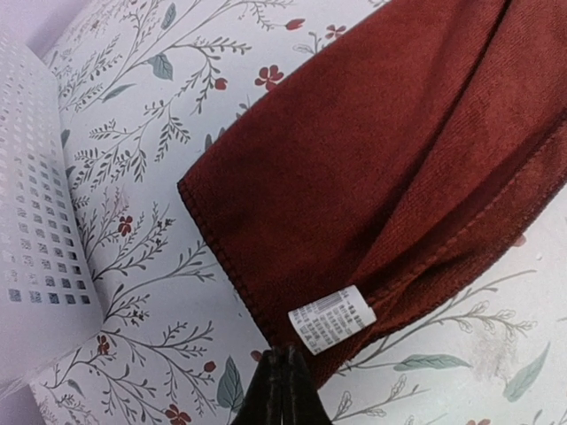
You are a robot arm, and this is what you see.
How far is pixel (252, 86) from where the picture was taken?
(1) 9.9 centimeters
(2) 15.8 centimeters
(2)
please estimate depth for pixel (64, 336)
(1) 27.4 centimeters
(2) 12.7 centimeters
(2)
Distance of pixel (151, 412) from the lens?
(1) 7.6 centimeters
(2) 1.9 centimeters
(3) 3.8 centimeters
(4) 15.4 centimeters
(4)
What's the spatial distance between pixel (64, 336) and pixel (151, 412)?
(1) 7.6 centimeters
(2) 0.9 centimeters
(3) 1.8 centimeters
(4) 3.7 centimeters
(1)
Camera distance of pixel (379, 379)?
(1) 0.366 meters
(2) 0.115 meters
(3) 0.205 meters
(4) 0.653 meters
(2)
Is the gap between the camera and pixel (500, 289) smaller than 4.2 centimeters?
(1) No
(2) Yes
(1)
